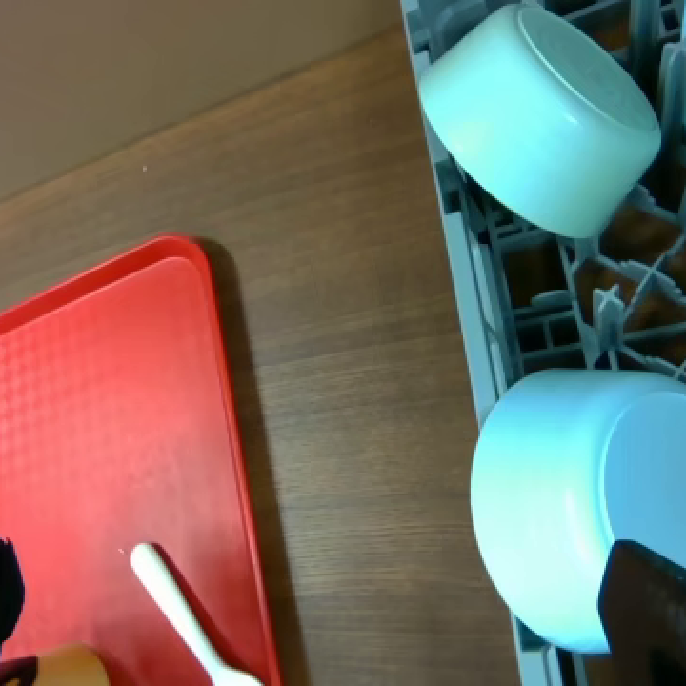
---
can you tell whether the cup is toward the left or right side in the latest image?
Right

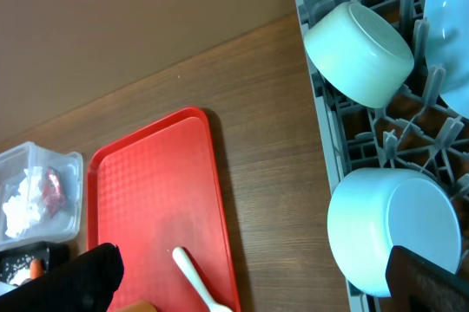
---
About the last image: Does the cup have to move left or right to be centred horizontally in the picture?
Left

